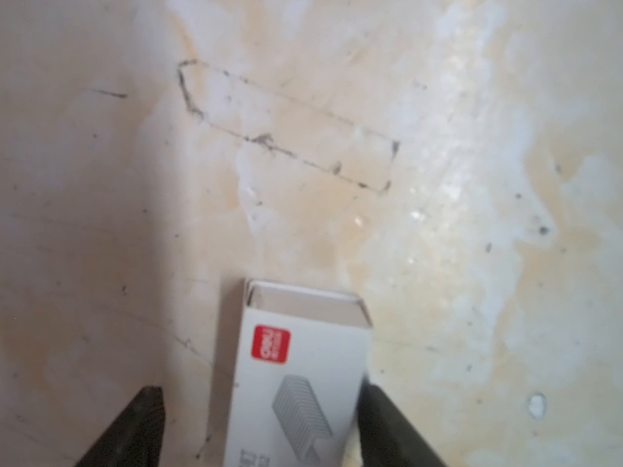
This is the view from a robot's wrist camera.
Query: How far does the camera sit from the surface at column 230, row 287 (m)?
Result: 0.091 m.
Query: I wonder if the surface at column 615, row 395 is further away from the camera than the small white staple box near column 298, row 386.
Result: Yes.
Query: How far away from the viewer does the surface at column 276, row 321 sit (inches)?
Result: 3.1 in.
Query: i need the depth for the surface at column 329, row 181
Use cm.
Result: 8.5 cm.
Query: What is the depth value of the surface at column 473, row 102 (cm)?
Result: 8.3 cm.
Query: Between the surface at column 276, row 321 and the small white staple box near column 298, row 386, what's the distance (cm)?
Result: 1.7 cm.
